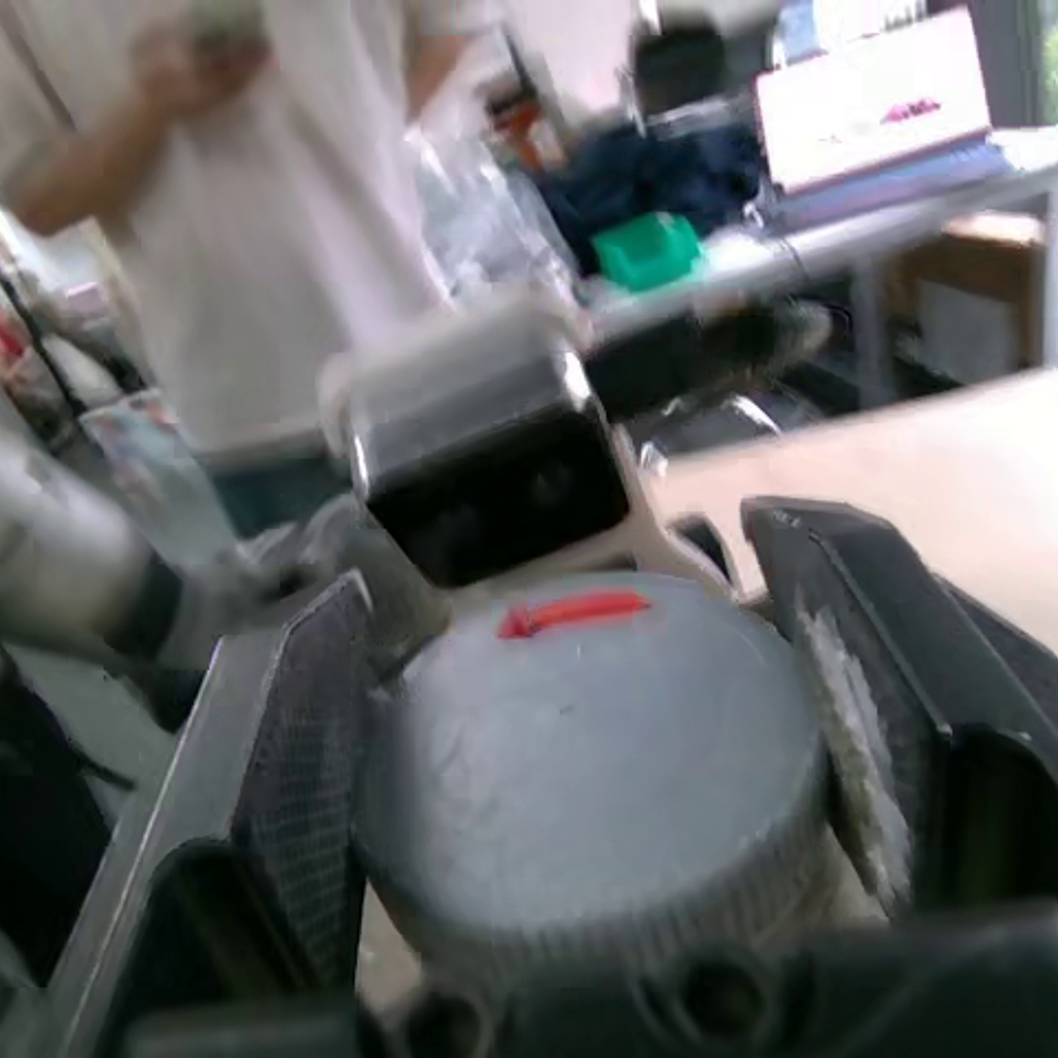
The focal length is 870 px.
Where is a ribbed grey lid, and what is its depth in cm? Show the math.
Position in the image: (587, 787)
Opposite edges: (357, 811), (821, 736)
Span in the image = sqrt((821 - 357)**2 + (811 - 736)**2) = 470 px
Physical span ~ 4.4 cm
Distance from the camera = focal length * physical span / span in the image = 870 * 4.4 / 470 = 8.1 cm
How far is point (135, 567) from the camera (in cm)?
32.6
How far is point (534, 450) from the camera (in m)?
0.14
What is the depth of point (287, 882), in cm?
6.8
